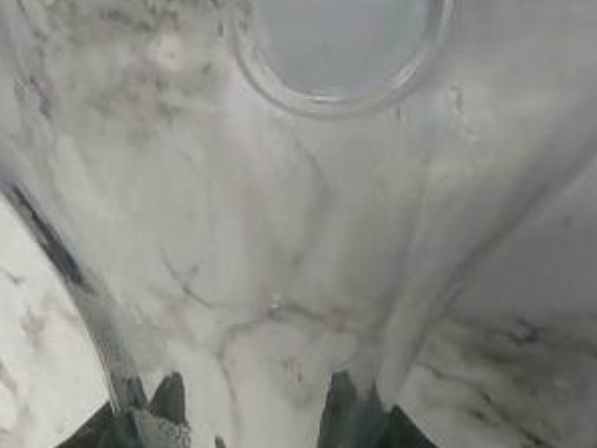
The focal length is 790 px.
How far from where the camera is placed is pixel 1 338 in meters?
0.295

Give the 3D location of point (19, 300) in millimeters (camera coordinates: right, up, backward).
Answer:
(-100, -27, -278)

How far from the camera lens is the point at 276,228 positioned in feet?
0.561

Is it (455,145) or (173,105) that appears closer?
(455,145)

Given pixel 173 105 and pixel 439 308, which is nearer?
pixel 439 308

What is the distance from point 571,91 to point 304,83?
0.174ft

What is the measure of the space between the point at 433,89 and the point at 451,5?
0.015 metres

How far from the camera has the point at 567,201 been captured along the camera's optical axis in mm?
139

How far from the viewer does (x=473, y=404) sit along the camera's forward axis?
162mm

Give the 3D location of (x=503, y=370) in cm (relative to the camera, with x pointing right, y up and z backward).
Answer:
(4.1, -2.9, -15.5)

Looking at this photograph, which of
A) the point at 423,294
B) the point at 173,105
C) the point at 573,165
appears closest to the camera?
the point at 573,165

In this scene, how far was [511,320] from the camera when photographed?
0.151 metres

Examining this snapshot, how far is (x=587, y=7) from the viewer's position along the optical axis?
128 mm

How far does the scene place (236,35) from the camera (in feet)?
0.559

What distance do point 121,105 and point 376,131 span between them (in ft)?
0.234

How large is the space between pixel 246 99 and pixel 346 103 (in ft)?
0.085

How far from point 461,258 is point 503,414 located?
3.4 centimetres

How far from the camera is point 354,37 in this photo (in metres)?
0.152

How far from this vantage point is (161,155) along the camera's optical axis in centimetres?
18.8

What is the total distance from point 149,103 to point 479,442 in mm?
107

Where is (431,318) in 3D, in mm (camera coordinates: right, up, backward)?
(27, -19, -160)

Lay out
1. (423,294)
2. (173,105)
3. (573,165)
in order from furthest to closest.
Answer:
(173,105), (423,294), (573,165)
